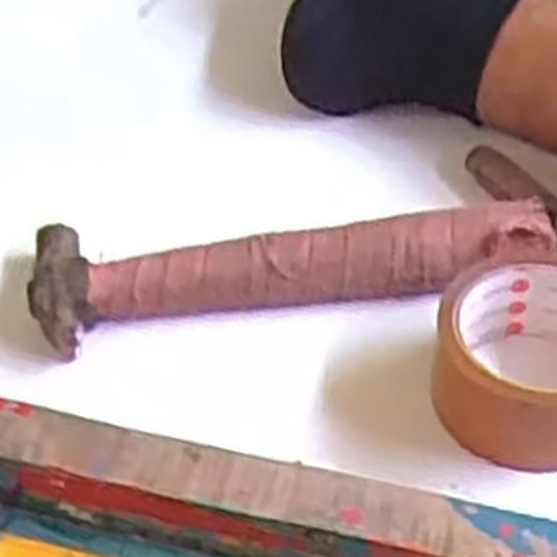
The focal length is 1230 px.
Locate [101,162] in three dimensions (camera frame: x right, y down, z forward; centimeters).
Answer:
(-19.7, -12.9, 138.9)

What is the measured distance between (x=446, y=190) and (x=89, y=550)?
0.304 m

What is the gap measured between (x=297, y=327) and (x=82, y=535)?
0.152m

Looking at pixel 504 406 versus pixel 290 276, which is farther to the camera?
pixel 290 276

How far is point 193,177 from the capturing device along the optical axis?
4.187ft

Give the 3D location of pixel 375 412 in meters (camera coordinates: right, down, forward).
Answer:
(0.046, 0.064, 0.582)

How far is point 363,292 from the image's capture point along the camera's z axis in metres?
0.614

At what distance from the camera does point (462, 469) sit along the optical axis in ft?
1.866

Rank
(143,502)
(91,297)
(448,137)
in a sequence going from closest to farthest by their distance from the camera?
(143,502) → (91,297) → (448,137)

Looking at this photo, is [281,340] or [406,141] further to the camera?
[406,141]

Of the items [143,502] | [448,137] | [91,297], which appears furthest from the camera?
[448,137]

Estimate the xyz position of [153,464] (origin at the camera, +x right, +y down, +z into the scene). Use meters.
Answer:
(-0.052, 0.077, 0.508)

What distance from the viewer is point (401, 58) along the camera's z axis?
0.766m

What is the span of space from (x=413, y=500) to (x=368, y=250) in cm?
15.2

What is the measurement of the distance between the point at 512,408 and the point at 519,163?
0.594ft

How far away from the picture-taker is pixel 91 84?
52.78 inches

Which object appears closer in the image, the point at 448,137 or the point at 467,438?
the point at 467,438

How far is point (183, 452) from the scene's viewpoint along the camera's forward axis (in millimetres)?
511

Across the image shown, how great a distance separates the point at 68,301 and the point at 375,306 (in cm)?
14.9

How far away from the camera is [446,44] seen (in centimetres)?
74.7

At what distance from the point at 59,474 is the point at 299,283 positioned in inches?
6.30

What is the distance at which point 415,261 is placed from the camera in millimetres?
605

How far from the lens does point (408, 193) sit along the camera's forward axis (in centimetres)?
71.6
